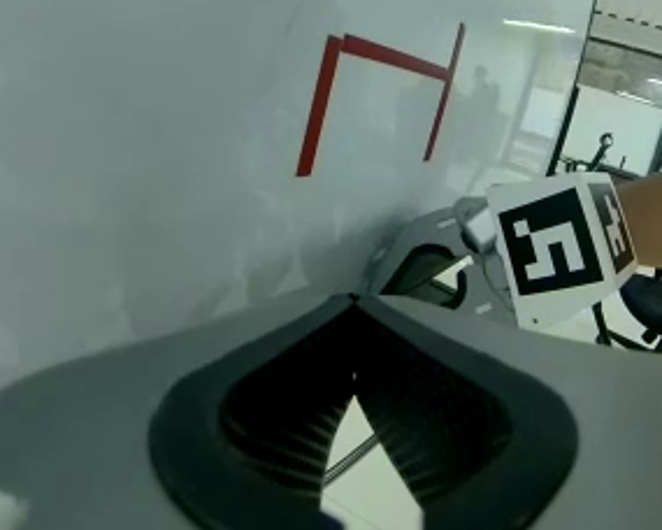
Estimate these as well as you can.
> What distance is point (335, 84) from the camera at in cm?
17.4 cm
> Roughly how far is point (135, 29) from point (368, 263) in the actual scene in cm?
24.5 cm
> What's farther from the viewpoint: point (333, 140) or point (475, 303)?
point (475, 303)
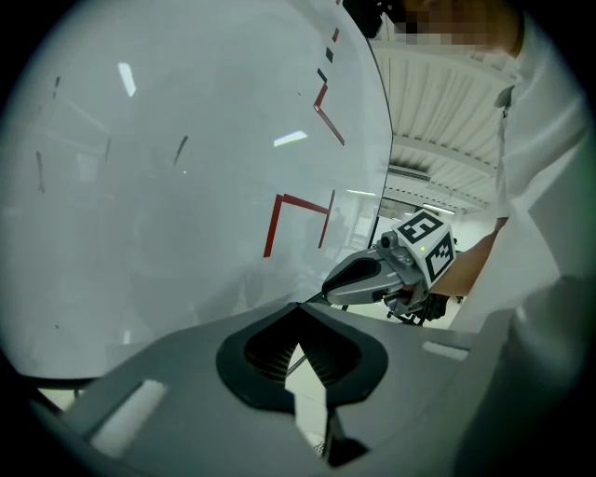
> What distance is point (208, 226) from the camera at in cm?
11.1 cm
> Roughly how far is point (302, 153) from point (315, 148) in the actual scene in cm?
3.3 cm
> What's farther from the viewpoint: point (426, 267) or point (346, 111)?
point (346, 111)
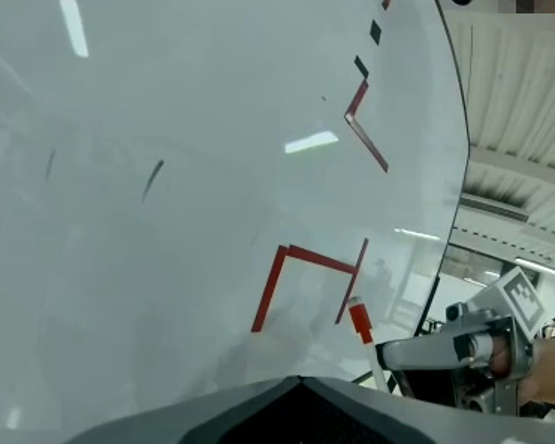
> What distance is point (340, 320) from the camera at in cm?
27.9 cm
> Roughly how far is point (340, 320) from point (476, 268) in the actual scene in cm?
537.3 cm
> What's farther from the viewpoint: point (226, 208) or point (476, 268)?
point (476, 268)
